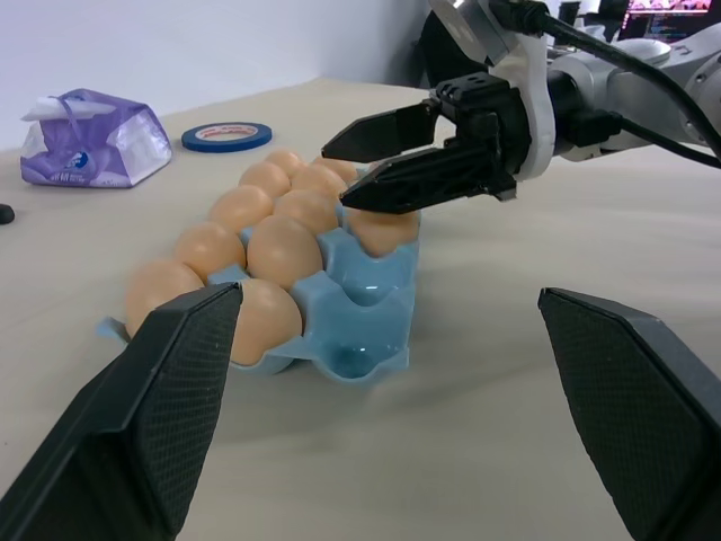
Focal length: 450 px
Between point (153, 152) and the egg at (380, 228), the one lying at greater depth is point (153, 152).
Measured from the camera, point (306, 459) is 177 mm away.
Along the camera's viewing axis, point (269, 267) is 217 mm out.
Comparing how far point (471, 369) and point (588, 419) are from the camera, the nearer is point (588, 419).
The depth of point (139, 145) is 439 mm.
